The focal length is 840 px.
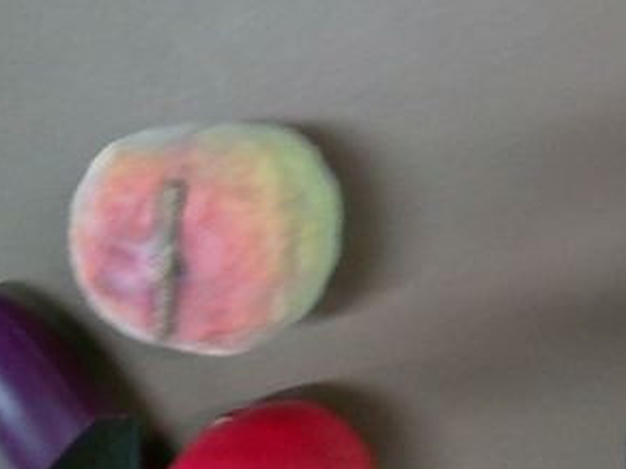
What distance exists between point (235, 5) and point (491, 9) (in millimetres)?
93

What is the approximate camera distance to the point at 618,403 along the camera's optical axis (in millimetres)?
292

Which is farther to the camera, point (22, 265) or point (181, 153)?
point (22, 265)

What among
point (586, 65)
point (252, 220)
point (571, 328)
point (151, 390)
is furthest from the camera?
point (151, 390)

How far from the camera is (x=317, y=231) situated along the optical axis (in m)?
0.26

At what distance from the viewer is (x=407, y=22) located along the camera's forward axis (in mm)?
285

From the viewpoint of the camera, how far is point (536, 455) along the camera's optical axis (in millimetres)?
306

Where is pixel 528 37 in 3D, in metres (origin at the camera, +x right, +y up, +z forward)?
(0.074, 0.067, 0.274)

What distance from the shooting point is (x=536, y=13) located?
0.27 meters

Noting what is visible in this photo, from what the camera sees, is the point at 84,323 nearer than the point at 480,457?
No

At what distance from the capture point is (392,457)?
12.71 inches

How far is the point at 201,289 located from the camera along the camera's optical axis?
253mm

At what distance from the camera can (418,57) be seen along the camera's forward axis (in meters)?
0.29

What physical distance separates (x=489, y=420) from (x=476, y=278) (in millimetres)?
54

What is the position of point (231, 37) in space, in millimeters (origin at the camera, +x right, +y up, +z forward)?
(-29, 72, 305)

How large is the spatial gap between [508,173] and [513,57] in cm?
4.1

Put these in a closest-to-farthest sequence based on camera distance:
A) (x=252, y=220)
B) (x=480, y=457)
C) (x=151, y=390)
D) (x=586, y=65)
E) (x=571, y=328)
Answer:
(x=252, y=220) < (x=586, y=65) < (x=571, y=328) < (x=480, y=457) < (x=151, y=390)

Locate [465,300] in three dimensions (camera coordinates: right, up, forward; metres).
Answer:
(0.056, -0.024, 0.301)

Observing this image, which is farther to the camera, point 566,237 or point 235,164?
point 566,237

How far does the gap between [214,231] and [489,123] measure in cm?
10.4

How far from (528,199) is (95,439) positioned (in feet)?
0.60

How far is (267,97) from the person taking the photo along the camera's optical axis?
306mm

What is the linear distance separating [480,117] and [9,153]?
0.601 ft
